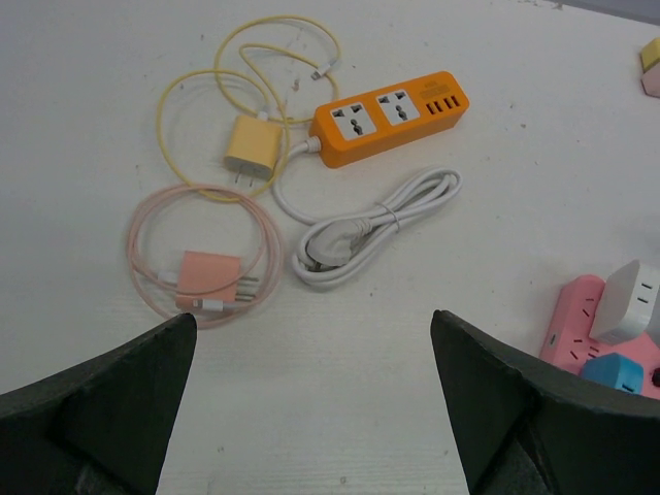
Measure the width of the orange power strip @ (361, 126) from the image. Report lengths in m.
0.054
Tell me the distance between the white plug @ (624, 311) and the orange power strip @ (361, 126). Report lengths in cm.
26.0
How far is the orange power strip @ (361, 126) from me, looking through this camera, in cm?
35.9
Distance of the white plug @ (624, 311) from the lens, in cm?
30.5
